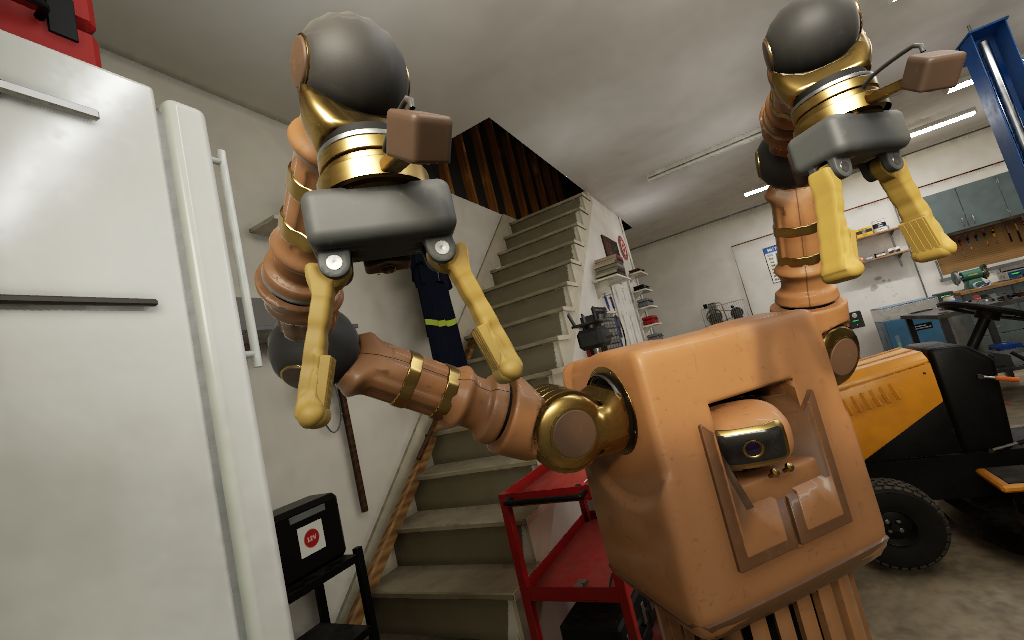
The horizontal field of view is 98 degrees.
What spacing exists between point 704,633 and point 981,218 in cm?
798.0

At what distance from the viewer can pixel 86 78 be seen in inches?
20.45

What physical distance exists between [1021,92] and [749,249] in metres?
4.148

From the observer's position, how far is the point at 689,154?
4.456 meters

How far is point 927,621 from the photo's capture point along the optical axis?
1.667m

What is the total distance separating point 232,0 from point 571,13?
1519 millimetres

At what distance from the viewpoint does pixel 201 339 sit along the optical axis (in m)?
0.560

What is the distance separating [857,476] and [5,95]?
1091mm

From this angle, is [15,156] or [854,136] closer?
[854,136]

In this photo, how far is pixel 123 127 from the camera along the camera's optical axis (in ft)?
1.769

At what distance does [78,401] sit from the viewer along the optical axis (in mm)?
438

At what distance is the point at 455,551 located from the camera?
7.301 ft

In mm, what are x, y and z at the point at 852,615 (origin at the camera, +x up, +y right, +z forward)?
(-392, 452, 596)

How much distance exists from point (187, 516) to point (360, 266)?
7.987 feet

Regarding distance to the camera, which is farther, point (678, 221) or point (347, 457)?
point (678, 221)

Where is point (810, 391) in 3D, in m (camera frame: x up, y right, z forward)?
(-0.097, 0.407, 0.612)

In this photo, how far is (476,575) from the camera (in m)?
2.042

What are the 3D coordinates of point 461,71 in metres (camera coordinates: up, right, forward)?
(1.380, -0.280, 2.495)

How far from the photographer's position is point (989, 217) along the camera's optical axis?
5.720 metres

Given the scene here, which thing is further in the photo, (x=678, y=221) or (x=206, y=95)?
(x=678, y=221)

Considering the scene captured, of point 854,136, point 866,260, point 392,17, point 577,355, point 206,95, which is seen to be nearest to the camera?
point 854,136

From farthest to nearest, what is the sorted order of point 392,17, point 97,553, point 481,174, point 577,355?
point 481,174, point 577,355, point 392,17, point 97,553

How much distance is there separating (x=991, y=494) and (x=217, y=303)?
10.016 ft
